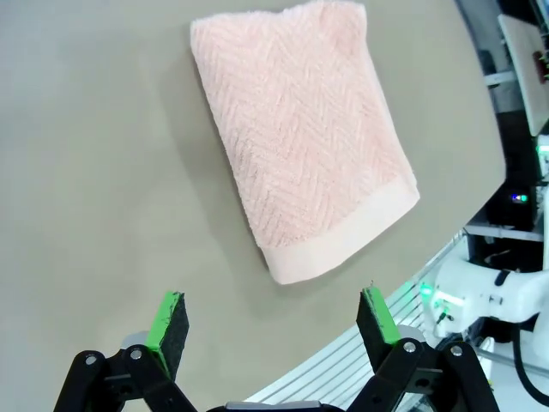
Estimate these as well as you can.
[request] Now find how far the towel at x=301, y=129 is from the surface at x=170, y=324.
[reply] Approx. 201 millimeters
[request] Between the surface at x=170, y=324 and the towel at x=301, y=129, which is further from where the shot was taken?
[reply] The towel at x=301, y=129
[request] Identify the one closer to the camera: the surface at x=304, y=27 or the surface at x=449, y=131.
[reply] The surface at x=304, y=27
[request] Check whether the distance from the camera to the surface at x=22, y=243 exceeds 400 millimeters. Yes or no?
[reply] No
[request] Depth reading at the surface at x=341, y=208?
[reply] Approx. 287 millimeters
